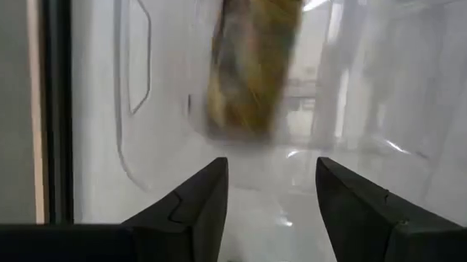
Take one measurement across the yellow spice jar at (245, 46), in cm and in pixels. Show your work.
Actual span ≈ 7.2 cm
Opposite edges: (212, 39), (291, 56)
Span in the image = √((291 - 212)² + (56 - 39)²) = 81 px
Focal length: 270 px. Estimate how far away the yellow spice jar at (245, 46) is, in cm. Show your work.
Distance from the camera = focal length · actual span / span in the image = 270 · 7.2 / 81 = 24.0 cm
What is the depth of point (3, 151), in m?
0.285
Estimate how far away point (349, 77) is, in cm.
24.5
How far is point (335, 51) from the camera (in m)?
0.241
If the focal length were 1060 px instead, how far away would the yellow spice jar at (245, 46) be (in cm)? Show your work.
Distance from the camera = focal length · actual span / span in the image = 1060 · 7.2 / 81 = 94.2 cm
